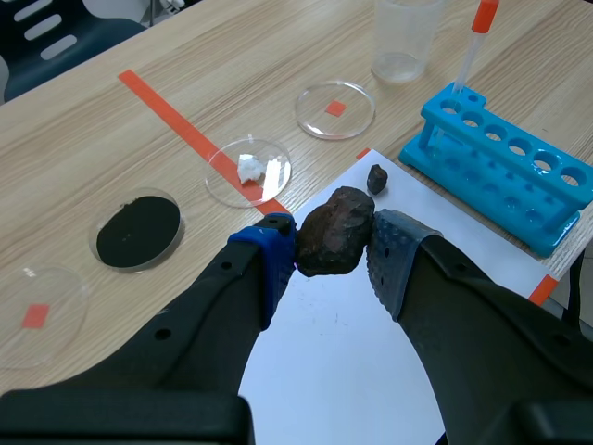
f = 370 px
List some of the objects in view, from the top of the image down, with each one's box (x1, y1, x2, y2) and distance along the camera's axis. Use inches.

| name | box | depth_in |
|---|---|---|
| dark blue chair | [0, 0, 145, 101] | 39.3 |
| clear plastic cup | [372, 0, 446, 83] | 15.0 |
| clear petri dish | [296, 81, 375, 140] | 16.6 |
| blue test tube rack | [399, 84, 593, 257] | 13.2 |
| clear petri dish | [205, 135, 292, 208] | 14.8 |
| white paper sheet | [240, 151, 549, 445] | 11.1 |
| white cotton piece | [237, 154, 266, 184] | 14.4 |
| small dark stone | [367, 164, 388, 195] | 13.6 |
| clear petri dish | [89, 188, 184, 273] | 13.8 |
| clear petri dish | [0, 265, 88, 369] | 12.5 |

